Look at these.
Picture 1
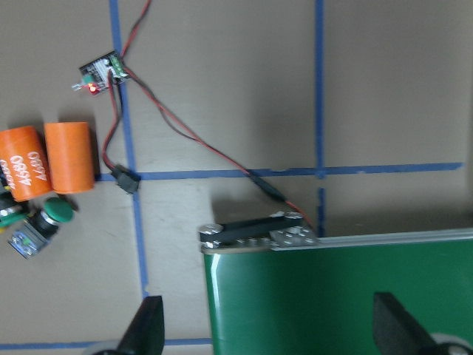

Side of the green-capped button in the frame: left.
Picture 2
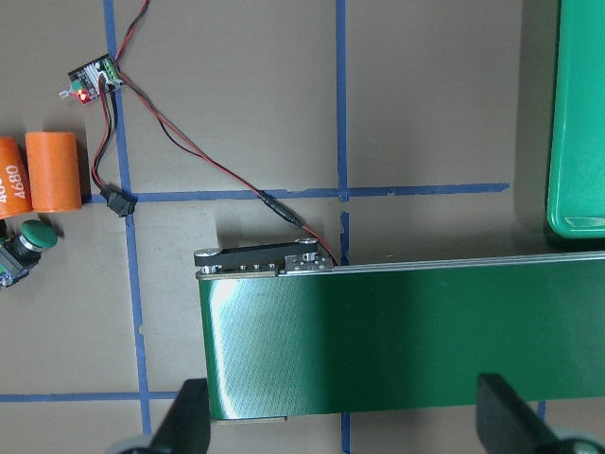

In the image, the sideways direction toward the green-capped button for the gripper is left.
